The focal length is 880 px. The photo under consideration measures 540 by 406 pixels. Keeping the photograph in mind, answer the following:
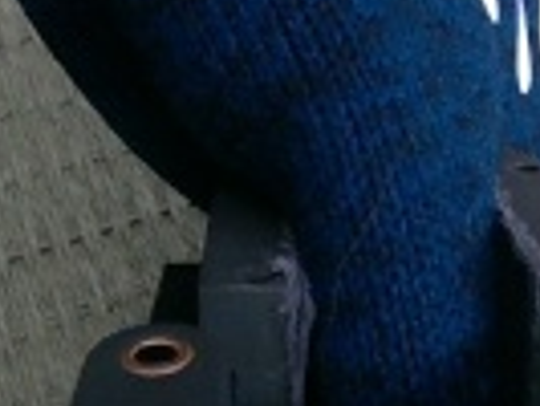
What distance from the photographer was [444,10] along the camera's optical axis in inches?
3.64

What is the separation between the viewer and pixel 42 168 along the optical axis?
0.998 ft

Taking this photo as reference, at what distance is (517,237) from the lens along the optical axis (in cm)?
8.3

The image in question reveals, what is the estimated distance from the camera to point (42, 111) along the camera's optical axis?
1.015 feet

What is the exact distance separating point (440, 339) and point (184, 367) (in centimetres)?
2.6

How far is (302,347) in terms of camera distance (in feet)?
0.280

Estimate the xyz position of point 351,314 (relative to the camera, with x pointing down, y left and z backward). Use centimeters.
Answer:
(1.1, -0.8, -8.4)

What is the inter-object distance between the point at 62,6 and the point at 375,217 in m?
0.046

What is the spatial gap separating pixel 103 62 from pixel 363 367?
50mm

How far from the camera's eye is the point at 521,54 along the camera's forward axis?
0.419 ft

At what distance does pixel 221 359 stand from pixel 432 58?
0.124 feet

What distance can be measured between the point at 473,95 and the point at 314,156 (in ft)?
0.061

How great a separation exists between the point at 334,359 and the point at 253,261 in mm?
12

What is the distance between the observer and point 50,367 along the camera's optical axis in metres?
0.287

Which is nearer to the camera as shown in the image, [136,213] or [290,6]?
[290,6]

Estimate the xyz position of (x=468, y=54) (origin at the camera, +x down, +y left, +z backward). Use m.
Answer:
(-0.016, -0.021, -0.093)

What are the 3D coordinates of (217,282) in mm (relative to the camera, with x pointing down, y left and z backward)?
(7, 5, -80)

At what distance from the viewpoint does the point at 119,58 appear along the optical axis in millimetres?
106

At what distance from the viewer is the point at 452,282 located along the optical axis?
0.276 ft
